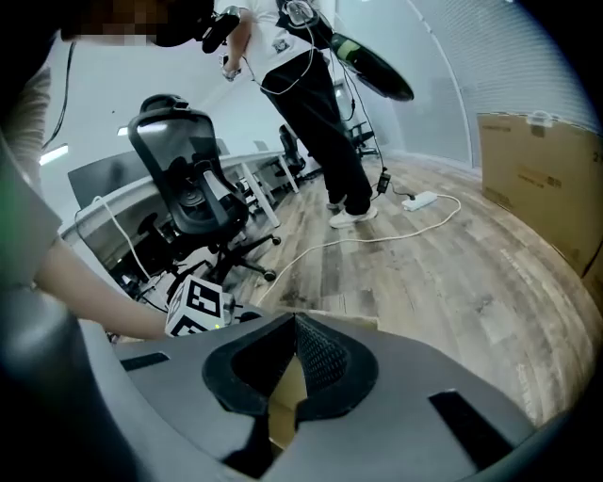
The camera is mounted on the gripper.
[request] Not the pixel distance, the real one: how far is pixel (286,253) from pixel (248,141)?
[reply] Just about 302 cm.
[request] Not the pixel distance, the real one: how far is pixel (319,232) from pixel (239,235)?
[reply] Just about 111 cm.
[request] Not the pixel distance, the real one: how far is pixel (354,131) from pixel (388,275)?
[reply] Just about 256 cm.
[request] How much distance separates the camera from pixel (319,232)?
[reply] Estimated at 93 cm.
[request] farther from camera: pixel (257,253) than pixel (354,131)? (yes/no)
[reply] no
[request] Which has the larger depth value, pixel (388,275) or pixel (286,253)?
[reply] Pixel (286,253) is farther.
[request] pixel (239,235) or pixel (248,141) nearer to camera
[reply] I'd say pixel (239,235).
